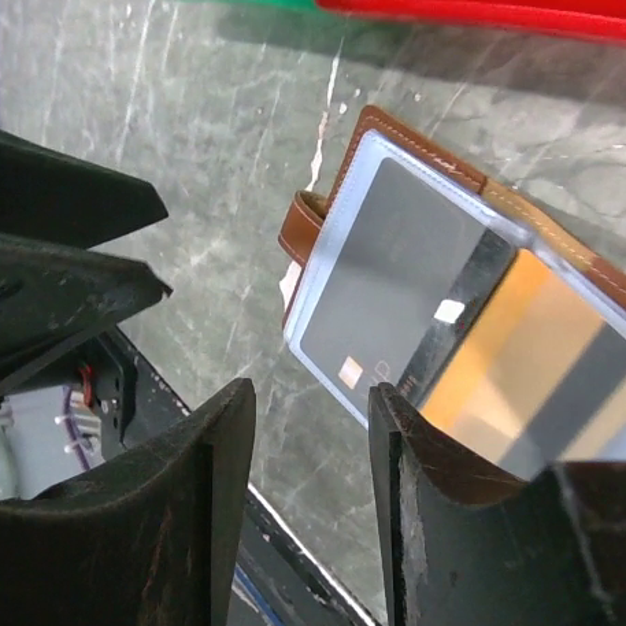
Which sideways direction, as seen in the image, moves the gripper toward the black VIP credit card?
Right.
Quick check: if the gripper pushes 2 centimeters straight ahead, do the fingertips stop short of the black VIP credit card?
Yes.
